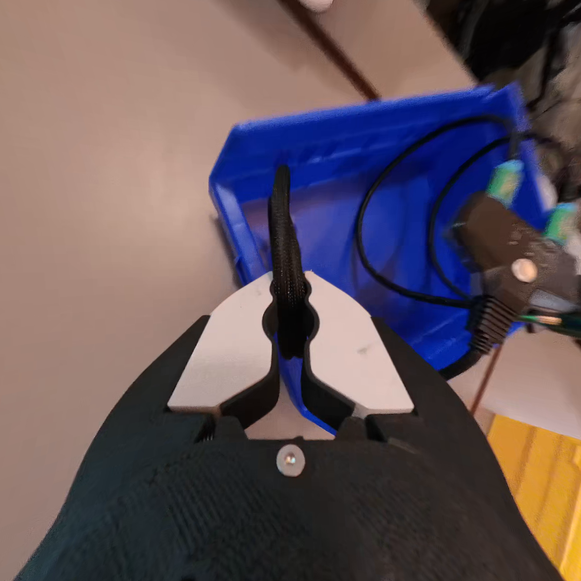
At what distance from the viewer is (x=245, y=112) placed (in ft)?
0.80

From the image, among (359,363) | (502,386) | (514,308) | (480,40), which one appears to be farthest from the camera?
(480,40)

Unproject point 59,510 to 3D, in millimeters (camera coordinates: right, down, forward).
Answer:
(-177, 168, 186)

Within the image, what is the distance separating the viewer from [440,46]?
34.4cm

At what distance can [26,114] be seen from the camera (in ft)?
0.61

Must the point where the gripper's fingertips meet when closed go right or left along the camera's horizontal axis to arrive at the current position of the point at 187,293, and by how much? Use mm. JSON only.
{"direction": "left", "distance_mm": 94}

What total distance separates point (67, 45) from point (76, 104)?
0.156ft

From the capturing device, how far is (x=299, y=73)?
0.27 m

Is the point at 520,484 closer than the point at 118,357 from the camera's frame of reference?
No

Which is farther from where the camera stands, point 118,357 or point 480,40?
point 480,40

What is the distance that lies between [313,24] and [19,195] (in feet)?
1.11

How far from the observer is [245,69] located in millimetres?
246

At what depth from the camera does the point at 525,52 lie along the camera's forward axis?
1270 millimetres

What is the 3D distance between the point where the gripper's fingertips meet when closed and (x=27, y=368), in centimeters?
21.1

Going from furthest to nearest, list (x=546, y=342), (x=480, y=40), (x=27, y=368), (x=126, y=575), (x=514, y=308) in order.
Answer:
(x=480, y=40), (x=546, y=342), (x=27, y=368), (x=514, y=308), (x=126, y=575)

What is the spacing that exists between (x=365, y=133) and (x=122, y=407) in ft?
0.77

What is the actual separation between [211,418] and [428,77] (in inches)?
18.60

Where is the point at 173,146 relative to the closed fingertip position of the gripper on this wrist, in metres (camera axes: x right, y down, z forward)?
(-0.106, -0.123, 0.077)

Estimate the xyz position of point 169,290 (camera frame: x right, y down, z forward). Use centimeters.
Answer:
(-10.7, 0.0, 21.7)

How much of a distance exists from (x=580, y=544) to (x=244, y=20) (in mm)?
647

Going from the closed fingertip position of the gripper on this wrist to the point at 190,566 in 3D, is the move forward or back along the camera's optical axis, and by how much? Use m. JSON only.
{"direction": "back", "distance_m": 0.107}

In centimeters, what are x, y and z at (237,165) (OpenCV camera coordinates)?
(-3.7, -8.8, 17.1)

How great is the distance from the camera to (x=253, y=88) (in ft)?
0.82

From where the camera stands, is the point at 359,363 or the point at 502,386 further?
the point at 502,386

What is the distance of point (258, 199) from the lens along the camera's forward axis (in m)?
0.24

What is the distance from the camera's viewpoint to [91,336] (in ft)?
0.64

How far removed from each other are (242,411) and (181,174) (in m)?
0.23
